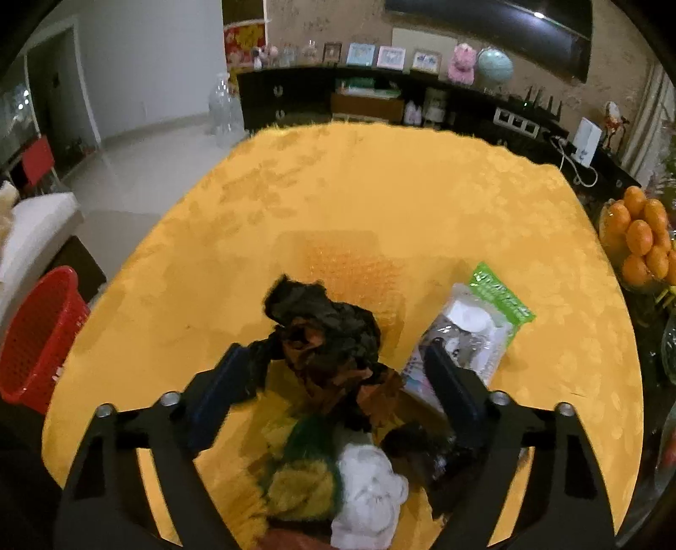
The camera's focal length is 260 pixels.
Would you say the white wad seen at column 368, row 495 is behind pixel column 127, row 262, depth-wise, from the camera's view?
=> No.
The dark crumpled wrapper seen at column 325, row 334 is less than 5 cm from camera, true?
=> No.
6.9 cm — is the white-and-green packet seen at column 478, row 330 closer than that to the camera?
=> No.
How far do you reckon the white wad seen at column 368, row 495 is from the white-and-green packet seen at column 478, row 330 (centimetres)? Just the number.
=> 11.0
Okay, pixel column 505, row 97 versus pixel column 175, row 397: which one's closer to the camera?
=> pixel column 175, row 397
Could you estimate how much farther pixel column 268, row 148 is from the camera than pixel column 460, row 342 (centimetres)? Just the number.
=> 22.2
